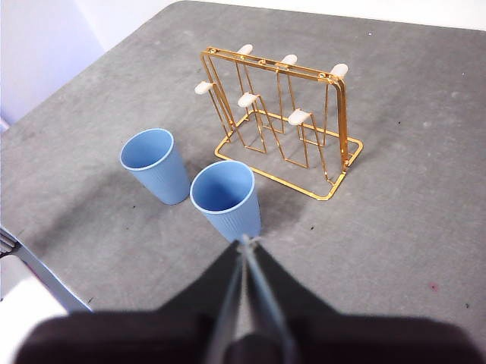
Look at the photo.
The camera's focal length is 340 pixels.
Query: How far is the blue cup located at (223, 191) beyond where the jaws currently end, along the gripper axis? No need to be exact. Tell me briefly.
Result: 33 cm or so.
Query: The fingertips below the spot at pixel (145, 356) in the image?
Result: No.
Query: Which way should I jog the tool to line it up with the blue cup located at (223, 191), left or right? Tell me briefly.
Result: Easy: left.
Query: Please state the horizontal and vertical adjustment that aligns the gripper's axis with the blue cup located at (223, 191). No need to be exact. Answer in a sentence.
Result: It's 4 cm left and 12 cm down.
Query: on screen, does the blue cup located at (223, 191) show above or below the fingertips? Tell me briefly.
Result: The blue cup located at (223, 191) appears above the fingertips in the shot.
